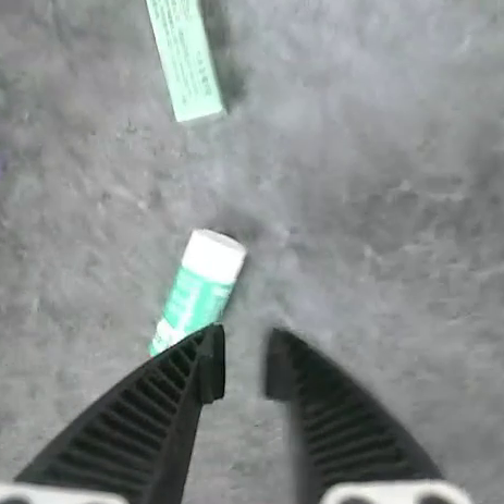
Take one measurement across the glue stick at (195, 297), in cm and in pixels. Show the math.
True span ≈ 2.1 cm
Opposite edges: (171, 288), (225, 309)
Span in pixels = √((225 - 171)² + (309 - 288)²) = 58 px
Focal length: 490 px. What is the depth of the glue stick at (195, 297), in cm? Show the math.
Distance from the camera = focal length × true span / span in pixels = 490 × 2.1 / 58 = 17.7 cm
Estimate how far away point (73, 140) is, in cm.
18.1
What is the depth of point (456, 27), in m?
0.17
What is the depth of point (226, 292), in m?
0.17
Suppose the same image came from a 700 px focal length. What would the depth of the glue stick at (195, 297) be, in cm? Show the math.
Distance from the camera = focal length × true span / span in pixels = 700 × 2.1 / 58 = 25.3 cm
